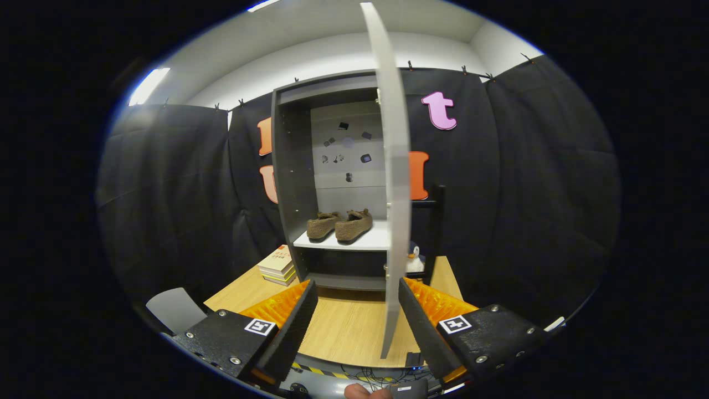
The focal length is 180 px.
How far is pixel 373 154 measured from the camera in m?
0.729

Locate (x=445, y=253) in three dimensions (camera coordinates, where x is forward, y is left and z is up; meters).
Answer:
(1.001, -0.532, -0.331)

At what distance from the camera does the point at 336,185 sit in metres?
0.794

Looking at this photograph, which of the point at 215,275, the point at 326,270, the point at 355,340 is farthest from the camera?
the point at 215,275

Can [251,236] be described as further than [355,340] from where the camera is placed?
Yes

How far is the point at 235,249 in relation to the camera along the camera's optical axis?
1057 mm

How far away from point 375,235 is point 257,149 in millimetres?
1032

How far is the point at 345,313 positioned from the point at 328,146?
0.787 meters

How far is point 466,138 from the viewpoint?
0.822 metres

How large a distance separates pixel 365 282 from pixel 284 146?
62.4 centimetres

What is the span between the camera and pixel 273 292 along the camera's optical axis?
68.1 cm

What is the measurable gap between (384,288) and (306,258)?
0.332 m

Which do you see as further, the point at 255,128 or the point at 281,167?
the point at 255,128

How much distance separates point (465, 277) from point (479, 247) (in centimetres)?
26.6

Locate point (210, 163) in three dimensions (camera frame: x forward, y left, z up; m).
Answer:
(0.944, 1.065, 0.359)

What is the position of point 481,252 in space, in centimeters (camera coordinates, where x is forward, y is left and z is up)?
(93.2, -78.1, -33.3)

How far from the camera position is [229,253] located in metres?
1.019

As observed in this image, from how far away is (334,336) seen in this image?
17.53 inches

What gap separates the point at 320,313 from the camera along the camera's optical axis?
561 millimetres

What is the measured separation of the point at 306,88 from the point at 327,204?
57.0 centimetres

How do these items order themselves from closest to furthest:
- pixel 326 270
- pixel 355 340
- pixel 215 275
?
pixel 355 340 → pixel 326 270 → pixel 215 275

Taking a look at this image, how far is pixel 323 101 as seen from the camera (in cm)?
55.3
